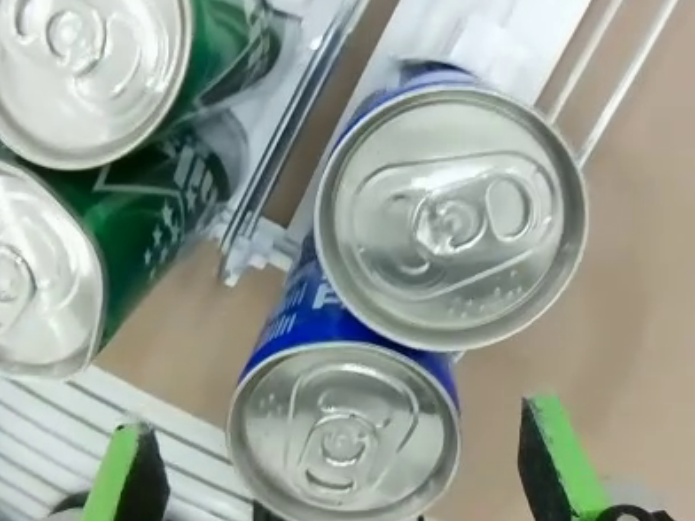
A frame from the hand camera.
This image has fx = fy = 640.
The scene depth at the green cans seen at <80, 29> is 11 centimetres.
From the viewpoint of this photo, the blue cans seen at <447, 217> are 11 centimetres away.
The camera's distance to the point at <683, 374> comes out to 28 centimetres.
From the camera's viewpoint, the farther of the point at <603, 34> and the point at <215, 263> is the point at <215, 263>.
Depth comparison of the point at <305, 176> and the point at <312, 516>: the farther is the point at <305, 176>.
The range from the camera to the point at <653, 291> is 26 centimetres.
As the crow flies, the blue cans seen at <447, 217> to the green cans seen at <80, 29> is 8 centimetres.
